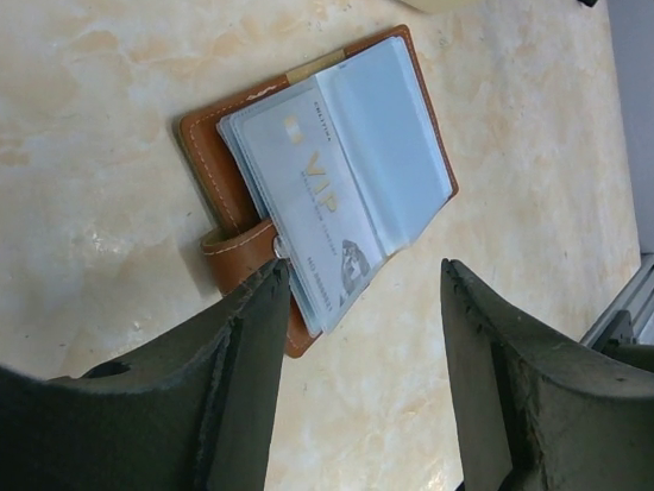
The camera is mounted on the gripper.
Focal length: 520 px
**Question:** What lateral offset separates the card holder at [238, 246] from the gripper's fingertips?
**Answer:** 0.044m to the left

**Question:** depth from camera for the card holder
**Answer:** Roughly 0.179m

